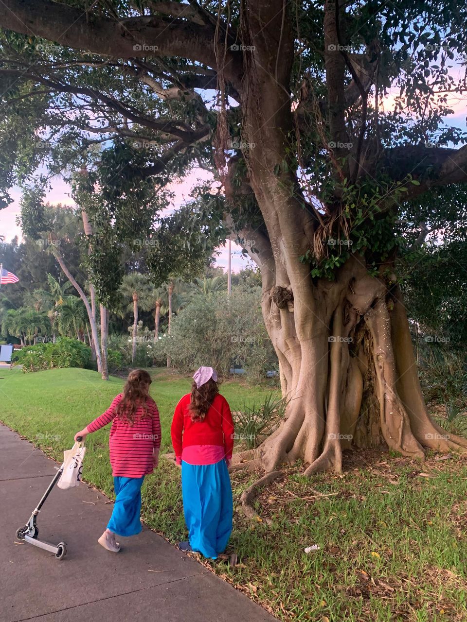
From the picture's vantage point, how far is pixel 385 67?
292 inches

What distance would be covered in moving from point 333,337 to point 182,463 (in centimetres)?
410

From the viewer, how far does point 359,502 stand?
5.55 meters

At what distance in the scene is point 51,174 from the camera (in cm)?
1206

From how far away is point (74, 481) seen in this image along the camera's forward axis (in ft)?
13.8

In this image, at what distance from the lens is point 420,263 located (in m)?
9.56

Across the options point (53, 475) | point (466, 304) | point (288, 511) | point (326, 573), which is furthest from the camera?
point (466, 304)

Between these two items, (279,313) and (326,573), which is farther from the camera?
(279,313)

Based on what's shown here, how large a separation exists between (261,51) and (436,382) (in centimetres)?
887

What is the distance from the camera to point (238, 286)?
27.0 m

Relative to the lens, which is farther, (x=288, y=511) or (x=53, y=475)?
(x=53, y=475)

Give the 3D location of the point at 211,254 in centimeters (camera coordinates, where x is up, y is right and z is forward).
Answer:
(131, -51, 1144)

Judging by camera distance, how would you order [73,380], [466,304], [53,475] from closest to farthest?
[53,475] → [466,304] → [73,380]

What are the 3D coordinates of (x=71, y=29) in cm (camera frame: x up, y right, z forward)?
(356, -204, 625)

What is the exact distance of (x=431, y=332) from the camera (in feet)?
38.1

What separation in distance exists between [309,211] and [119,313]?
6743 mm

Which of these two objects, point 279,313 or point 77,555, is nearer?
point 77,555

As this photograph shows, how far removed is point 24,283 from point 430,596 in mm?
47974

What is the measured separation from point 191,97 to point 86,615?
28.1ft

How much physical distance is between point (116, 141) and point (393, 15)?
18.3ft

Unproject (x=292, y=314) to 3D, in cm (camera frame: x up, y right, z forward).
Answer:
(-6, 97, 814)

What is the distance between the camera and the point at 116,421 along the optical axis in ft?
14.8

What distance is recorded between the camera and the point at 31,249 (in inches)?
1740
